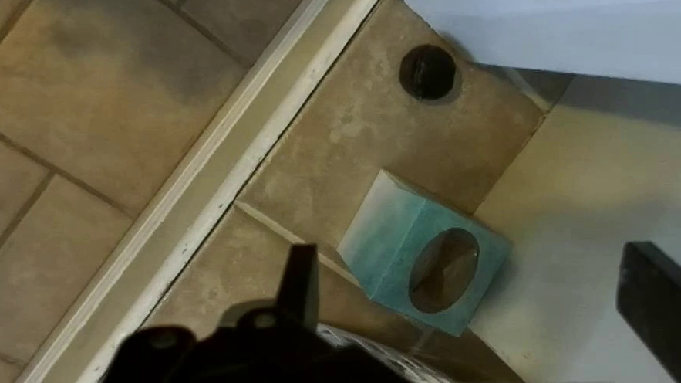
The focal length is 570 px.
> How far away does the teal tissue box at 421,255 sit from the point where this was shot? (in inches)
21.3in
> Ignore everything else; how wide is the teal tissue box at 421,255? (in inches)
4.4in
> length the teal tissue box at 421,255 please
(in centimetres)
16.2cm
